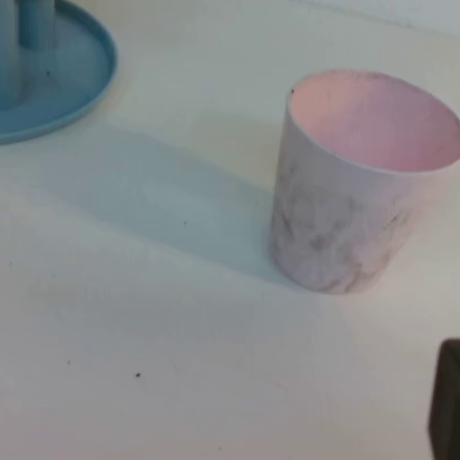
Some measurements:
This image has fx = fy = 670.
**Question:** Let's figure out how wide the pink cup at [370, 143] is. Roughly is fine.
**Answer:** Approximately 7 centimetres.

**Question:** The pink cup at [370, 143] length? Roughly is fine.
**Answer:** Roughly 11 centimetres at its longest.

